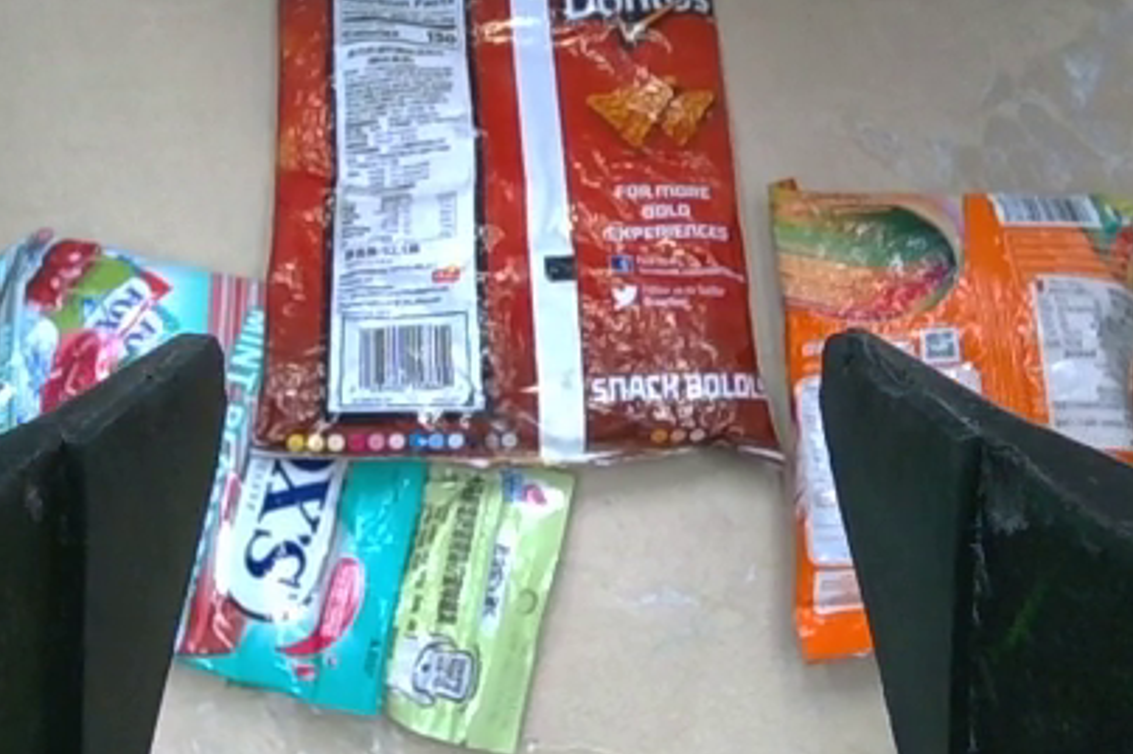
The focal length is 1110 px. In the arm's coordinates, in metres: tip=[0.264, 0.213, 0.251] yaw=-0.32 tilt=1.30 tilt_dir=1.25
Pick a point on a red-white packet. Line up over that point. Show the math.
Red-white packet: at (511, 177)
Going straight down, the gripper lands at: (535, 563)
Gap right in the picture ≈ -0.008 m
Gap up in the picture ≈ 0.135 m
Picture right, in the arm's axes = (cos(yaw), sin(yaw)) = (cos(-0.32), sin(-0.32)) = (0.949, -0.315)
Picture up, in the arm's axes = (-sin(yaw), cos(yaw)) = (0.315, 0.949)
Move = gap right · picture right + gap up · picture up = -0.008 · (0.949, -0.315) + 0.135 · (0.315, 0.949) = (0.035, 0.131) m
Target = tip + move = (0.264, 0.213) + (0.035, 0.131) = (0.299, 0.344) m
Length of the move = √(0.035² + 0.131²) = 0.136 m
Already lined up (within 0.02 m)? 0.136 ≥ 0.02, so no
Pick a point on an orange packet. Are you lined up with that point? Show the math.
Orange packet: at (960, 334)
Going straight down, the gripper lands at: (535, 563)
Gap right in the picture ≈ 0.141 m
Gap up in the picture ≈ 0.069 m
Picture right, in the arm's axes = (cos(yaw), sin(yaw)) = (cos(-0.32), sin(-0.32)) = (0.949, -0.315)
Picture up, in the arm's axes = (-sin(yaw), cos(yaw)) = (0.315, 0.949)
Move = gap right · picture right + gap up · picture up = 0.141 · (0.949, -0.315) + 0.069 · (0.315, 0.949) = (0.156, 0.021) m
Target = tip + move = (0.264, 0.213) + (0.156, 0.021) = (0.420, 0.234) m
Length of the move = √(0.156² + 0.021²) = 0.157 m
Lined up (within 0.02 m)? 0.157 ≥ 0.02, so no
